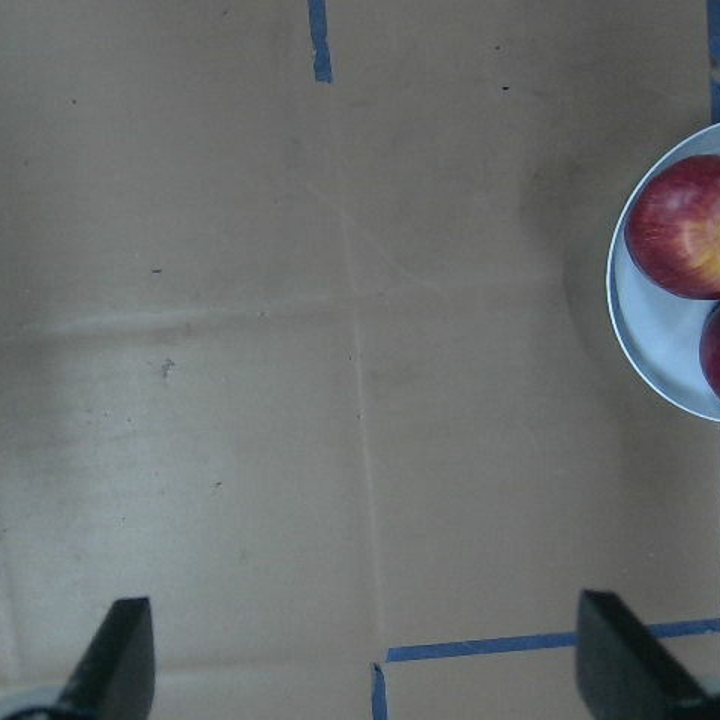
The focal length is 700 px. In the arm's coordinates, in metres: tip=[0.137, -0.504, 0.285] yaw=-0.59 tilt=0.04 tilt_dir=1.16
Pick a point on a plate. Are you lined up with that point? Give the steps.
Plate: at (657, 326)
Where the gripper would land: (335, 423)
Gap right in the image: about 0.200 m
Gap up in the image: about 0.058 m
Image right, in the arm's axes = (cos(yaw), sin(yaw)) = (cos(-0.59), sin(-0.59)) = (0.831, -0.556)
Image up, in the arm's axes = (-sin(yaw), cos(yaw)) = (0.556, 0.831)
Move = gap right * image right + gap up * image up = 0.200 * (0.831, -0.556) + 0.058 * (0.556, 0.831) = (0.198, -0.063) m
Target = tip + move = (0.137, -0.504) + (0.198, -0.063) = (0.335, -0.567) m
Length of the move = sqrt(0.198^2 + (-0.063)^2) = 0.208 m
Lined up (within 0.02 m)? 0.208 >= 0.02, so no
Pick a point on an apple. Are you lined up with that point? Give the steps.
Apple: at (707, 221)
Where the gripper would land: (335, 423)
Gap right in the image: about 0.193 m
Gap up in the image: about 0.114 m
Image right, in the arm's axes = (cos(yaw), sin(yaw)) = (cos(-0.59), sin(-0.59)) = (0.831, -0.556)
Image up, in the arm's axes = (-sin(yaw), cos(yaw)) = (0.556, 0.831)
Move = gap right * image right + gap up * image up = 0.193 * (0.831, -0.556) + 0.114 * (0.556, 0.831) = (0.224, -0.013) m
Target = tip + move = (0.137, -0.504) + (0.224, -0.013) = (0.361, -0.517) m
Length of the move = sqrt(0.224^2 + (-0.013)^2) = 0.224 m
Lined up (within 0.02 m)? 0.224 >= 0.02, so no
